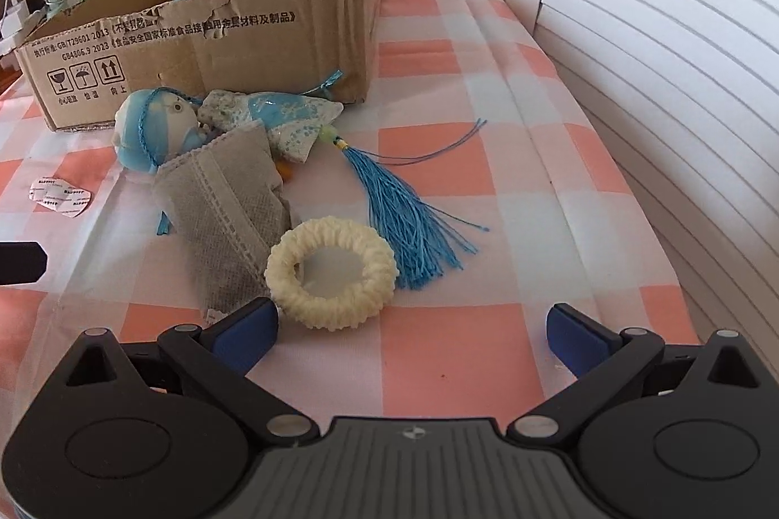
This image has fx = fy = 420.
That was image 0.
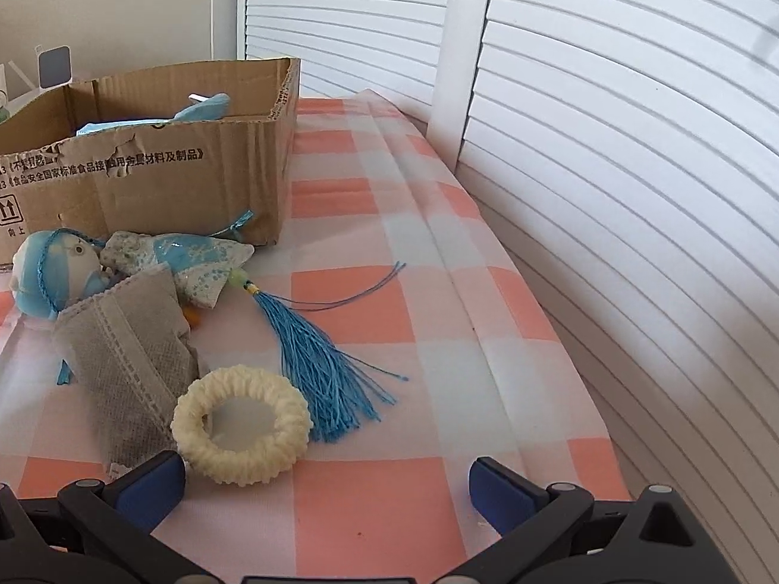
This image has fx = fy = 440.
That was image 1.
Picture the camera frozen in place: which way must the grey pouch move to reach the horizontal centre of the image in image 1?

right

